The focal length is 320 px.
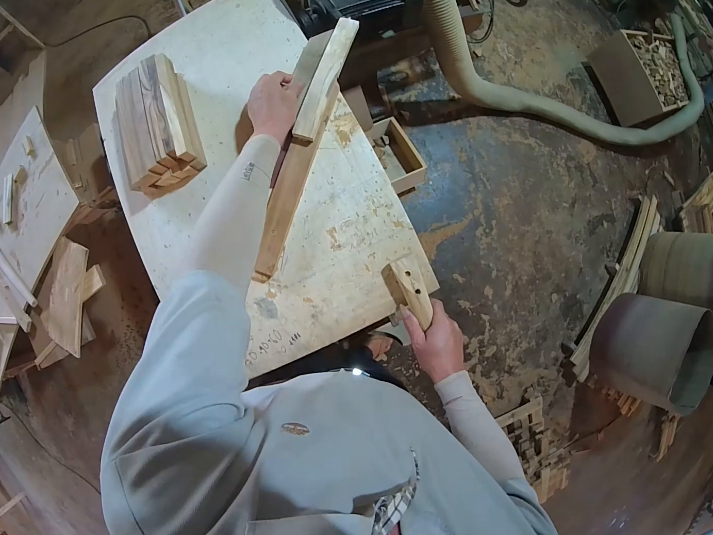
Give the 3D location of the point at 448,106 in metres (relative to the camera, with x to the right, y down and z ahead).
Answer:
(0.495, -0.824, 1.456)

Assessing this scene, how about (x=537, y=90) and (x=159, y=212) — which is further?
(x=537, y=90)

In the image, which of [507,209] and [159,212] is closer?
[159,212]

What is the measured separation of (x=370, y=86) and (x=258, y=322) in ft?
3.57

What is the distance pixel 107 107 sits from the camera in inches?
19.82

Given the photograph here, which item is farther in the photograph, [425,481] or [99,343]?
[99,343]

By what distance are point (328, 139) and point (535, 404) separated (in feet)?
5.82

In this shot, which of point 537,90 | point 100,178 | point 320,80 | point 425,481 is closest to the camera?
point 425,481

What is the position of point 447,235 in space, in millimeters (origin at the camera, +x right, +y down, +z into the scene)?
(448, -156, 1520)

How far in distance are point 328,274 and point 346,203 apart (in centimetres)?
13.0

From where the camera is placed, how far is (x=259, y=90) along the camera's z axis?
438 mm

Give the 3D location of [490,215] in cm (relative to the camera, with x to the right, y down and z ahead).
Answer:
(68.7, -25.6, 151.1)

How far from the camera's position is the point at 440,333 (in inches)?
20.70

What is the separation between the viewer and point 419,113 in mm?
1465

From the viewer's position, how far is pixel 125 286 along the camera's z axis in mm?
1508

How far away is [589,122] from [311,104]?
6.548 ft

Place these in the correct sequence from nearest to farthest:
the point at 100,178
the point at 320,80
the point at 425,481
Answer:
the point at 425,481 < the point at 320,80 < the point at 100,178

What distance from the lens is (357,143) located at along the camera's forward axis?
544 millimetres

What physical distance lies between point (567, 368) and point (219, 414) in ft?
6.79

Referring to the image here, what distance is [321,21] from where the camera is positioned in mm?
590

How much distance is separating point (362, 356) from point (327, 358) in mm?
188

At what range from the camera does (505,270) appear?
1.53m

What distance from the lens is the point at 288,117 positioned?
45.0 cm
